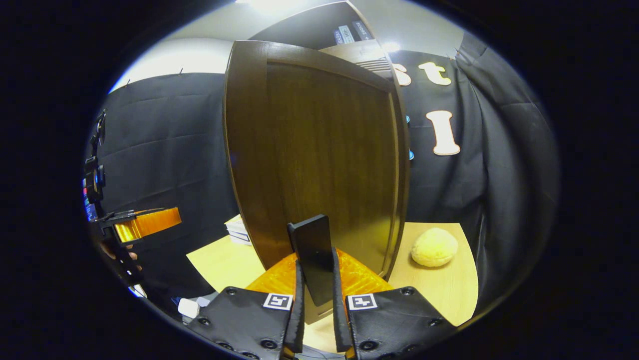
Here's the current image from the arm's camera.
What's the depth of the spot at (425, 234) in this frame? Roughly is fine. 46 cm.
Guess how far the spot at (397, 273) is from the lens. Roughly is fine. 42 cm.
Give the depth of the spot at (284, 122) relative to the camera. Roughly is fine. 14 cm.
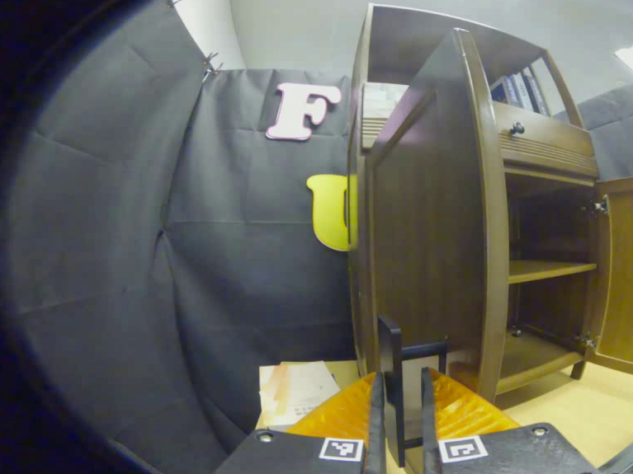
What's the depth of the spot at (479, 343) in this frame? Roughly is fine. 10 cm.
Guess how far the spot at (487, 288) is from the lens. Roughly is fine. 10 cm.
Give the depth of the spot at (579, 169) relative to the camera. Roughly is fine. 35 cm.
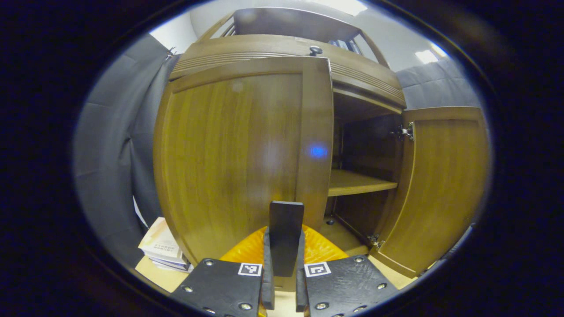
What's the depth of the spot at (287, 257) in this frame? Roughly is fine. 10 cm.
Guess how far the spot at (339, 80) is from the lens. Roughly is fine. 22 cm.
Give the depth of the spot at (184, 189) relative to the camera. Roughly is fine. 17 cm.
